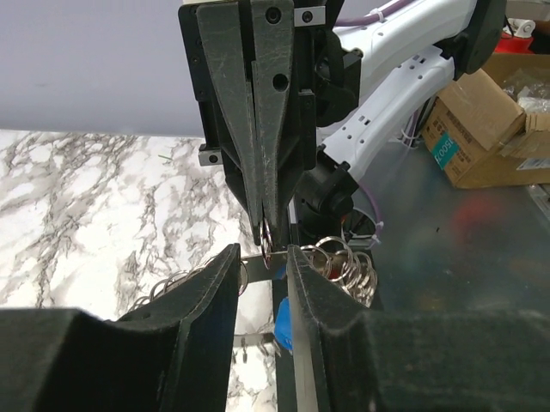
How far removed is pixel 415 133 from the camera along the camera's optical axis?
766mm

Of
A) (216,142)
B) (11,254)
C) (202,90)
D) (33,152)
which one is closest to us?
(202,90)

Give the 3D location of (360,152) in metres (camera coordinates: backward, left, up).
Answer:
(-0.444, -0.110, 0.076)

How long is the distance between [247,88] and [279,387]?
0.357m

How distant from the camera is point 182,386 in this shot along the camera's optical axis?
0.206ft

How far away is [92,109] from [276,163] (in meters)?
0.699

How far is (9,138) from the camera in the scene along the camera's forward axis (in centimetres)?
65.9

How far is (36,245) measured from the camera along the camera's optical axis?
1.634 feet

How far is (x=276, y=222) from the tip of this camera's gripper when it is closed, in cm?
1.5

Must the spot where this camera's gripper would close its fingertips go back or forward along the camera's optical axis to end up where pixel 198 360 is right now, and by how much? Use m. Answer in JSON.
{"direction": "back", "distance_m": 0.076}

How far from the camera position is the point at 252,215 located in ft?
0.516

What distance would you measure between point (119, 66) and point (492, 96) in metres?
0.686

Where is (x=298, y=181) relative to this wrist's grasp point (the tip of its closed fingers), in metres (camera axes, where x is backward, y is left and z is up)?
(-0.058, -0.019, 0.036)

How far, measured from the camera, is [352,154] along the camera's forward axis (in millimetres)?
447

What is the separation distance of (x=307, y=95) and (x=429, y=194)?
54.0 cm

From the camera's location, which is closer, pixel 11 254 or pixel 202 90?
pixel 202 90

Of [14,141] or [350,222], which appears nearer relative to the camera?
[350,222]

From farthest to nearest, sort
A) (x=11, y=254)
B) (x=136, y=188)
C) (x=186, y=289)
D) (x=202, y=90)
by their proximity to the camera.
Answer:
(x=136, y=188)
(x=11, y=254)
(x=202, y=90)
(x=186, y=289)

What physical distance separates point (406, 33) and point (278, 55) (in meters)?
0.248

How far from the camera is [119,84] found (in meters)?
0.675

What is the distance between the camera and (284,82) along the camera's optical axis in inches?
6.80

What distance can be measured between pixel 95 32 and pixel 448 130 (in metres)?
0.699

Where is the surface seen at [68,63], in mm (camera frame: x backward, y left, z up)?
(-640, 402, 283)

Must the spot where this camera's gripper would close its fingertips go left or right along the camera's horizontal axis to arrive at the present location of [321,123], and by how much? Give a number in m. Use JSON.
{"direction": "right", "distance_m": 0.048}

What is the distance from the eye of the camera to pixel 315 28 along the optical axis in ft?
0.625

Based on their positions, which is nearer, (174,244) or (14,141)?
(174,244)

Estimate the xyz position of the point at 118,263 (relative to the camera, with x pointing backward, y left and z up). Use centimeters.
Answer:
(-49.1, 23.4, -7.9)
